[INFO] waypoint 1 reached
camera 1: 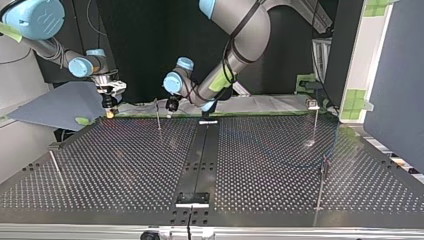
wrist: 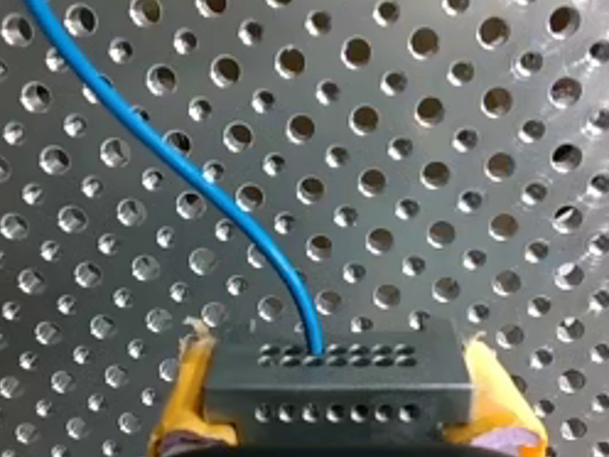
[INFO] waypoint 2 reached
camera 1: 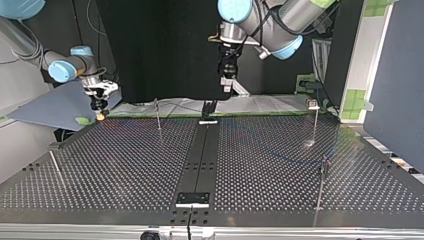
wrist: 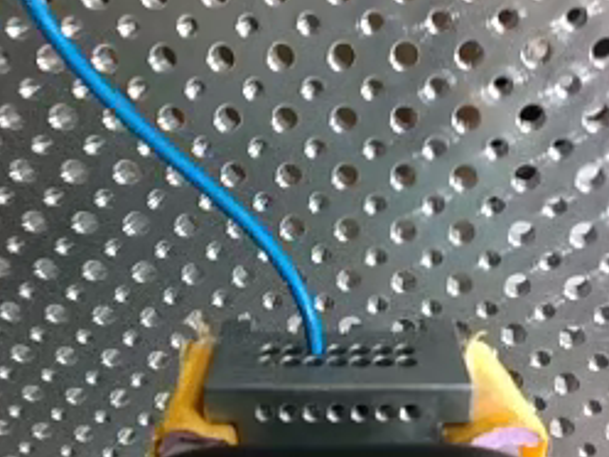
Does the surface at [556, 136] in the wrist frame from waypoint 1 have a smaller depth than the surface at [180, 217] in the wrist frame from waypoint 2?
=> Yes.
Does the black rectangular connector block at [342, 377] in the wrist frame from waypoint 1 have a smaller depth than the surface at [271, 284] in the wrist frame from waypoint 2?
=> Yes.
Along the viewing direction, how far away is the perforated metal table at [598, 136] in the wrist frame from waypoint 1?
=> 22.7 cm.
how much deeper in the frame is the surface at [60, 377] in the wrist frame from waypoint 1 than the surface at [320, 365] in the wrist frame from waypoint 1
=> 15.1 cm.
